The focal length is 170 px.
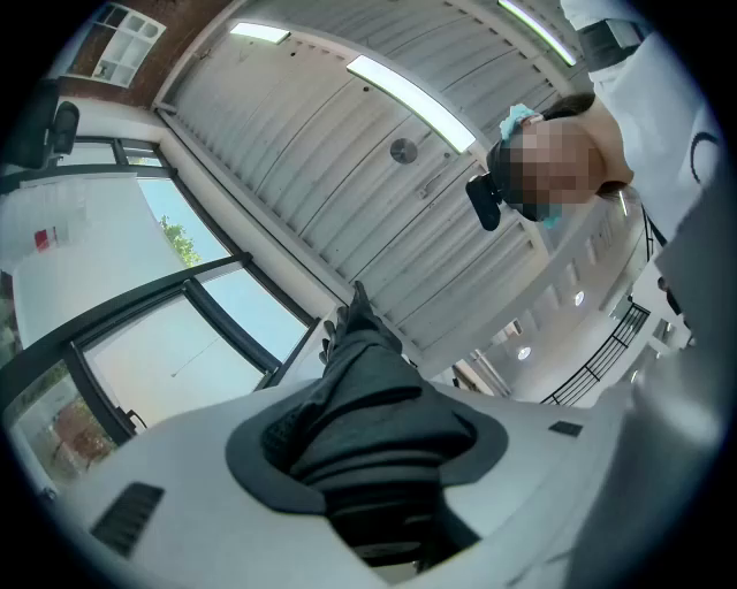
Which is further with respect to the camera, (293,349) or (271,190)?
(271,190)

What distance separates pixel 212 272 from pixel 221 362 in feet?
2.306

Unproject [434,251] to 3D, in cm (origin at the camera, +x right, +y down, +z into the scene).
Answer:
(64.5, -39.7, 159.8)

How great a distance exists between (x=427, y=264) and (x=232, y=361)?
1744 millimetres

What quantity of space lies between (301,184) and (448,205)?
141.7 cm

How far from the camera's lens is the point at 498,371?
4.671m

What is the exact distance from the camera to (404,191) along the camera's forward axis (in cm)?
142.7

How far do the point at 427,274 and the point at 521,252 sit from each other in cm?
109.1

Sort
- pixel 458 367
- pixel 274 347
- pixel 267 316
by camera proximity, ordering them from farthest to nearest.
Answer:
1. pixel 458 367
2. pixel 267 316
3. pixel 274 347

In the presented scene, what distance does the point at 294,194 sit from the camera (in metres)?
1.514

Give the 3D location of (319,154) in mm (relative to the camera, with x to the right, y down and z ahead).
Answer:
(-457, -1298, 1353)

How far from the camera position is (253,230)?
4.461 ft

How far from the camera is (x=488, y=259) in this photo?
156.3cm

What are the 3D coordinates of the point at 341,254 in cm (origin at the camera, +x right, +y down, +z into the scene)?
(-26.7, -37.5, 170.1)

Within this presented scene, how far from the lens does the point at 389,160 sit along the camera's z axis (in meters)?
1.336

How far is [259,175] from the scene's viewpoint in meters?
1.449

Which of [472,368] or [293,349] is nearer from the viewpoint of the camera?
[293,349]

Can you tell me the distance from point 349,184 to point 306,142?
63.0 centimetres

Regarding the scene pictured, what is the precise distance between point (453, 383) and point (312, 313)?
2323 millimetres

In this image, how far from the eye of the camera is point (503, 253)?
59.84 inches

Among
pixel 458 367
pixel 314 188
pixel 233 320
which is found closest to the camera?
pixel 233 320

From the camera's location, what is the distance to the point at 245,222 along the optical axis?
1.335 metres

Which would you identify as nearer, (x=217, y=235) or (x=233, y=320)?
(x=233, y=320)
